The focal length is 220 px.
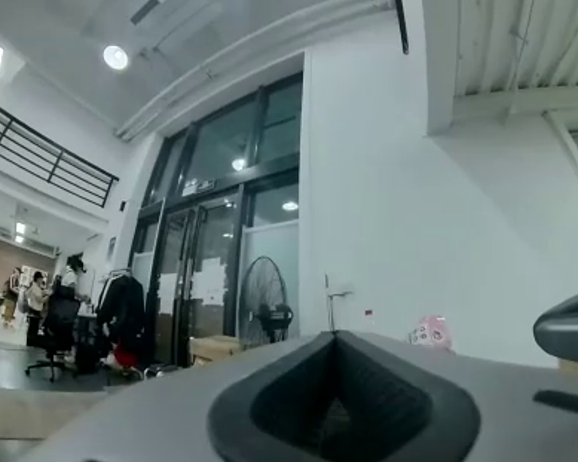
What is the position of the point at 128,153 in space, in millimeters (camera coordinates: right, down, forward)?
(-3874, -1750, 4791)

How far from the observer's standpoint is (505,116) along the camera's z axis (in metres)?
1.143

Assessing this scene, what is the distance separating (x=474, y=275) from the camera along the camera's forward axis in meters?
1.102

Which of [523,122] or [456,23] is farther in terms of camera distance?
[523,122]

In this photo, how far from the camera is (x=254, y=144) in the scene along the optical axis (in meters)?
2.965

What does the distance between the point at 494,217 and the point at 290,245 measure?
173.1 cm

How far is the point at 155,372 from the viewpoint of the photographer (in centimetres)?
156.3

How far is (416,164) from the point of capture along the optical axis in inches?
58.19

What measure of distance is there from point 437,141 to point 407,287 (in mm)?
1154

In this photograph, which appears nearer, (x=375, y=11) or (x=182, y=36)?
(x=375, y=11)

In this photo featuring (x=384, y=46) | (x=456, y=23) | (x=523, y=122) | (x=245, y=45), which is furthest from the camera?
(x=245, y=45)

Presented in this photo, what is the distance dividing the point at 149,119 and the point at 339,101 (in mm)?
4223

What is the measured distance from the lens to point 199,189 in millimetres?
3073

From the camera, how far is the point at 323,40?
2.584 m

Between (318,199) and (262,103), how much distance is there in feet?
7.635

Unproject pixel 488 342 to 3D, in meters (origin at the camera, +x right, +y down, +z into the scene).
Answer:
(1.153, 0.705, 0.956)

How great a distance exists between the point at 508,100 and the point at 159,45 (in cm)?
503.0

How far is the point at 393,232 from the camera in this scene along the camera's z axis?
56.87 inches

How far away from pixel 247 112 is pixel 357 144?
2.443 metres

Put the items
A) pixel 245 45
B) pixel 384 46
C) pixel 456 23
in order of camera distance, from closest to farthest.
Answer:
1. pixel 456 23
2. pixel 384 46
3. pixel 245 45

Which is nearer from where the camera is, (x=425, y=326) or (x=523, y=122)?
(x=425, y=326)

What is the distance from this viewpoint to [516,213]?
103.0 centimetres

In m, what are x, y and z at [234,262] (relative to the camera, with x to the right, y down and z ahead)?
(-0.595, 0.337, 2.448)
